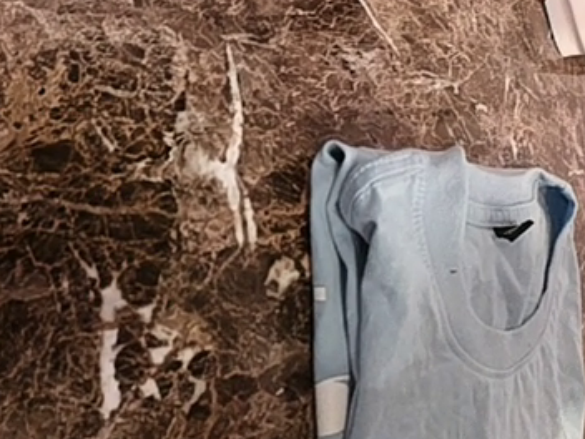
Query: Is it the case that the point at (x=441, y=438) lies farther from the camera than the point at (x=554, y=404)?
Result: nope
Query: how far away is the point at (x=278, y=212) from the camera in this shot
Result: 203 millimeters
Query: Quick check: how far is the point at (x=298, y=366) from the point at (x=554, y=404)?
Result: 200 millimeters
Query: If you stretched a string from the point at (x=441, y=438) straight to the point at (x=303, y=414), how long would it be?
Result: 72 millimeters
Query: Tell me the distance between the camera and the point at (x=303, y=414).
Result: 204 millimeters
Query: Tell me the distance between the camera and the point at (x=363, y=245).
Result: 205 millimeters
